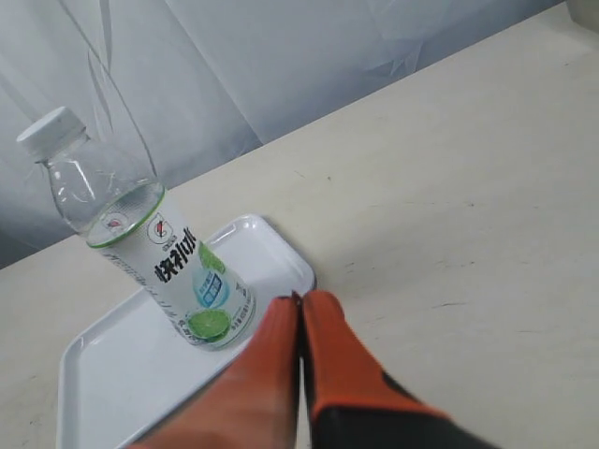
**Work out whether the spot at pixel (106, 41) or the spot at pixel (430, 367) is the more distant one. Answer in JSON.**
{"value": "spot at pixel (106, 41)"}

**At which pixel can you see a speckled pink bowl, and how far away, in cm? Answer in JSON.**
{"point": null, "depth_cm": null}

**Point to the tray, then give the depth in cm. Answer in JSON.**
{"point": [113, 373], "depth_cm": 45}

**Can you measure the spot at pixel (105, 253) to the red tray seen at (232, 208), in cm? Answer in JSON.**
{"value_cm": null}

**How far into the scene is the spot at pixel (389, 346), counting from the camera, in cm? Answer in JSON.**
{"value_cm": 32}

